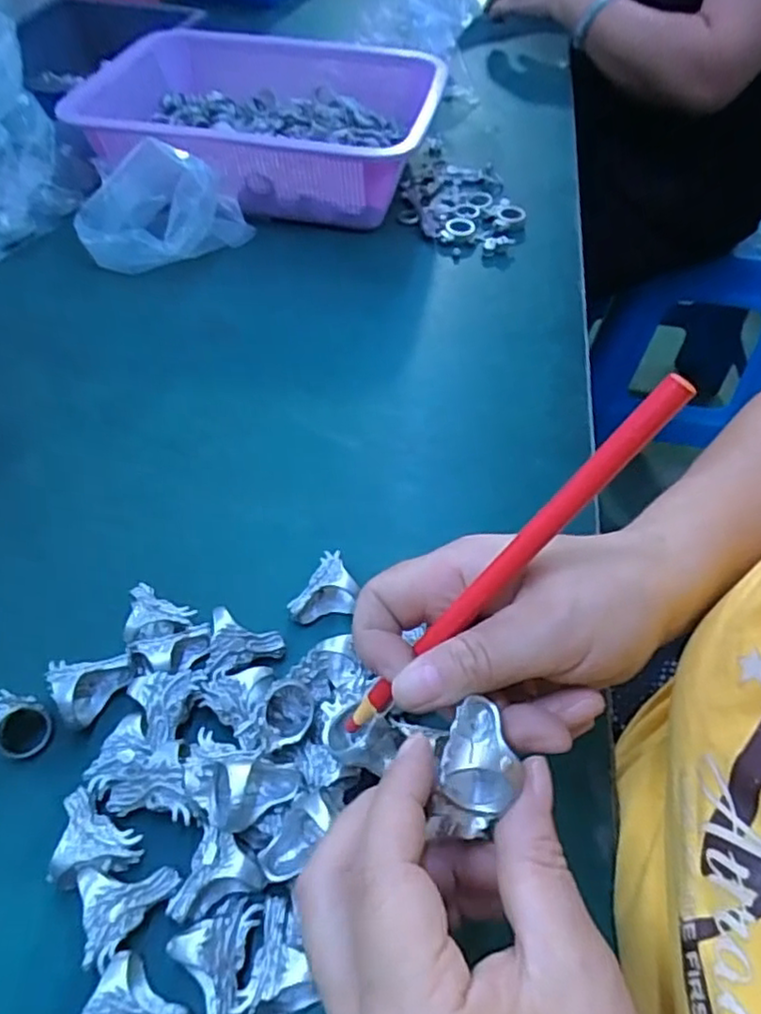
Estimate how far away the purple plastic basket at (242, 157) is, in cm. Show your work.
Edges: (60, 100), (419, 145)
Actual size ≈ 32.2 cm
Apparent size = √((419 − 60)² + (145 − 100)²) = 362 px
Focal length ≈ 650 px
Depth = focal length × actual size / apparent size = 650 × 32.2 / 362 = 57.8 cm
